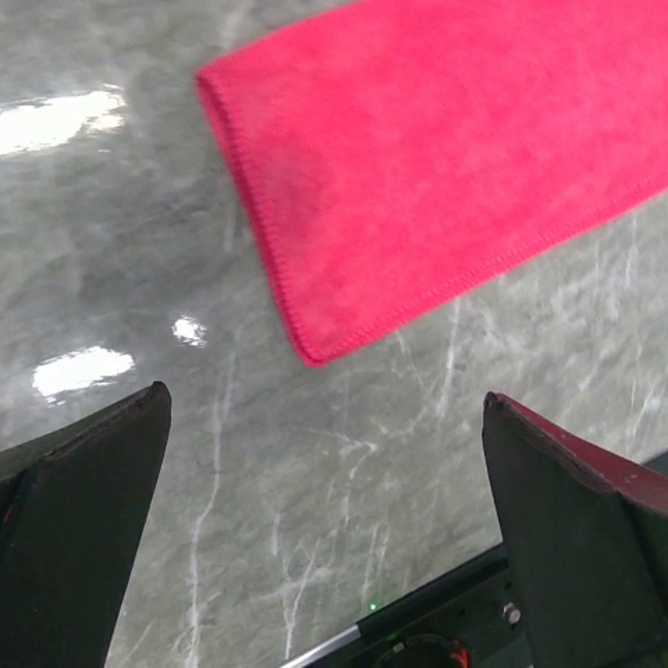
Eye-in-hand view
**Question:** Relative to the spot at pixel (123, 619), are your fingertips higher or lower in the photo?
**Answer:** Higher.

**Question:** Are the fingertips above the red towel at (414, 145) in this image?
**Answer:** No.

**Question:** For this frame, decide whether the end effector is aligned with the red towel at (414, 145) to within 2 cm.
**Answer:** No.

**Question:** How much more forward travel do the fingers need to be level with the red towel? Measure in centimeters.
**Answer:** Around 16.4 cm.

